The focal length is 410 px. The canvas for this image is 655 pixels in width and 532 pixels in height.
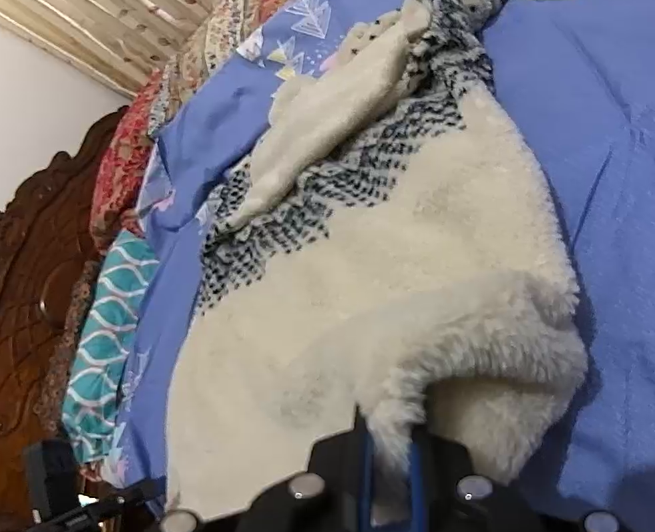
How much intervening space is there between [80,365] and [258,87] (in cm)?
71.4

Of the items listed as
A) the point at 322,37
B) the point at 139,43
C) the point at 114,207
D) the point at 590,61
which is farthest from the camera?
the point at 139,43

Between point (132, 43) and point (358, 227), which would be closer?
point (358, 227)

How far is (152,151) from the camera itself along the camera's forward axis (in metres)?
0.977

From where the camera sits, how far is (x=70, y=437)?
75.2cm

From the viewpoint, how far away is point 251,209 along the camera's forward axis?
0.443 meters

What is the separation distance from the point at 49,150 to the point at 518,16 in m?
1.829

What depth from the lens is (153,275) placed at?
39.34 inches

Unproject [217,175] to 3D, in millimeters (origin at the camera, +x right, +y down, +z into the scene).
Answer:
(-215, -177, 761)

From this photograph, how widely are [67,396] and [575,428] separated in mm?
994

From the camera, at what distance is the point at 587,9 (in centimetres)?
21.5

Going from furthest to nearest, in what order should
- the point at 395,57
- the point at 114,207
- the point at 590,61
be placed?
the point at 114,207 → the point at 395,57 → the point at 590,61

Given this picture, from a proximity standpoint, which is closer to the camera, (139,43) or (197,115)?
(197,115)

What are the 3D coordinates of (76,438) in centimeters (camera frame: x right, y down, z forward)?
(-58.9, 36.4, 74.3)

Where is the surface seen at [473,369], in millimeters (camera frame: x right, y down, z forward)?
(42, 29, 109)

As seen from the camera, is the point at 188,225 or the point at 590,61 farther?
the point at 188,225

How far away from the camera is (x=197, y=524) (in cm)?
6.7

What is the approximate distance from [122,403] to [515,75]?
917mm

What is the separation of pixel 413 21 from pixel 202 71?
25.22 inches

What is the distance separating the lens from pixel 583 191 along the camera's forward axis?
0.540 ft

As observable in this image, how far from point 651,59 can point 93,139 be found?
1.770 metres

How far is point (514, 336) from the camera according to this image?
0.367ft

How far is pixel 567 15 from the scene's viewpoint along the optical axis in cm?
22.7
